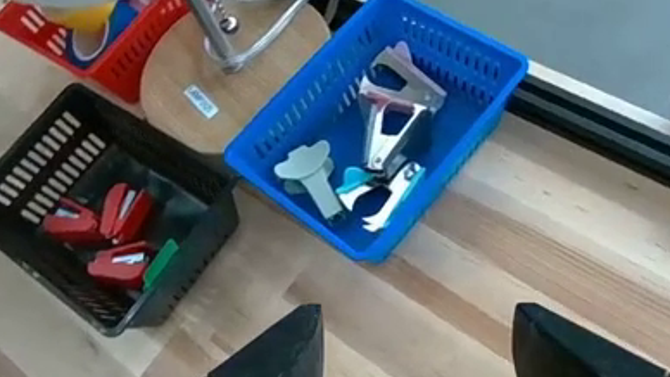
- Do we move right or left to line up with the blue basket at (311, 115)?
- I'd say left.
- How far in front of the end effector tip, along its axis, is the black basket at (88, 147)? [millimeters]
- Estimated 294 mm.
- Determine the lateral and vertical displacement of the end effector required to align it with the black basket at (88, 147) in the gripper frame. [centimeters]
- The gripper should go 21.3 cm left and 3.0 cm down.
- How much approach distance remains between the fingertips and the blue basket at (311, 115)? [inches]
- About 10.6 in, forward only.
